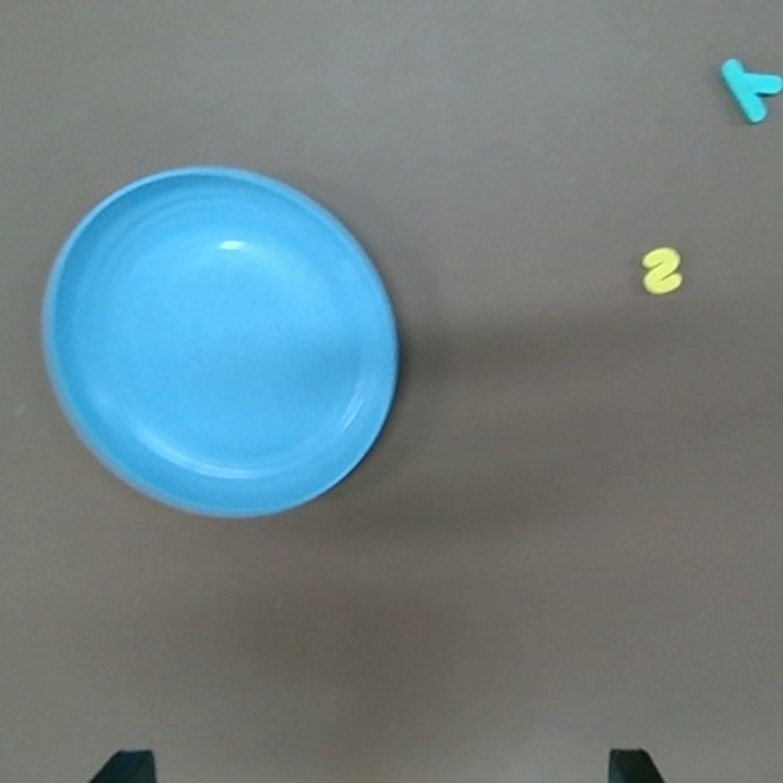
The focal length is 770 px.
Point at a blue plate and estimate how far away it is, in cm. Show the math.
Pixel: (222, 329)
Edge pixels: (44, 342), (396, 342)
Size in the image = 396 - 44 = 352 px
True size: about 19.8 cm
Distance from the camera = focal length * true size / size in the image = 770 * 19.8 / 352 = 43.3 cm
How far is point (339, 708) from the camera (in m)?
0.545
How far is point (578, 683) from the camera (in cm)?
53.4
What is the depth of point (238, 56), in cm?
40.1
